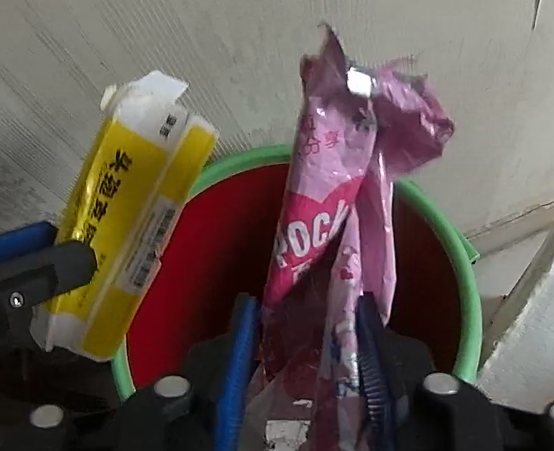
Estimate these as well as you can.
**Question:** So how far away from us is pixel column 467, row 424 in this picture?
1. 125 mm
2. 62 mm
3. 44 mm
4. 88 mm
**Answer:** 2

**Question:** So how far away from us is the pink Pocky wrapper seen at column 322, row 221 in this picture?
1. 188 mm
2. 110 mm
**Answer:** 2

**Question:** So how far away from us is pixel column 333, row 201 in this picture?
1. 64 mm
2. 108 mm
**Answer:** 2

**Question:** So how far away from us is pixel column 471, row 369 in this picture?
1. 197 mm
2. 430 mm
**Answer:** 1

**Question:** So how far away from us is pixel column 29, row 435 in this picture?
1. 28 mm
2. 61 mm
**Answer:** 2

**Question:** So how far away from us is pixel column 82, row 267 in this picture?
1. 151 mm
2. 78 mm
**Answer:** 1

